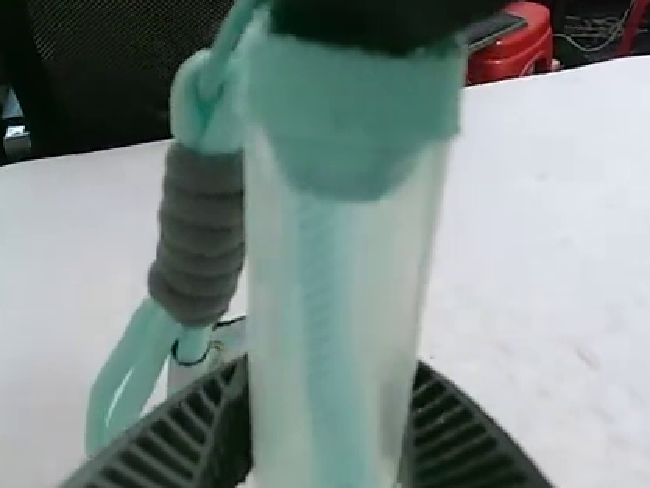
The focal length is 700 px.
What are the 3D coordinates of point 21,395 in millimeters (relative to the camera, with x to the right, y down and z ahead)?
(-146, 73, 337)

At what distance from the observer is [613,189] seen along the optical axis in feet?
1.323

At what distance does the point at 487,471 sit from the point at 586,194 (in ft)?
1.099

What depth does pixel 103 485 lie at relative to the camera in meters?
0.090

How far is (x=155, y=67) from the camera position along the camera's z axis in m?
0.670

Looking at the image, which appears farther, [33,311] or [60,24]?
[60,24]

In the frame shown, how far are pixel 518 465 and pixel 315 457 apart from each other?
2.9 centimetres

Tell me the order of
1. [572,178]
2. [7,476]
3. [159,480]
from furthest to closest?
[572,178] → [7,476] → [159,480]

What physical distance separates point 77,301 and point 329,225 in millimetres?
330

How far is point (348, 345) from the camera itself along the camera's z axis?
0.096 meters

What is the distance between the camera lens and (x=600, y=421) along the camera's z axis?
291 mm

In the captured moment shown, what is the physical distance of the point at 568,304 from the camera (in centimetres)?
34.1

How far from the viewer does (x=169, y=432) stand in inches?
4.01

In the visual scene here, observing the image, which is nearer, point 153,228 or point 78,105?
point 153,228

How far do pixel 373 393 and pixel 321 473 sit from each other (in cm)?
1.7

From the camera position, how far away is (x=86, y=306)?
0.380 m

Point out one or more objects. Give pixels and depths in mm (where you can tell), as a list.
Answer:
- mint-green pouch (337, 328): 95 mm
- grey bead (200, 234)

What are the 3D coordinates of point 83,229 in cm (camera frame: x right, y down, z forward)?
(-15.0, -0.9, 43.5)
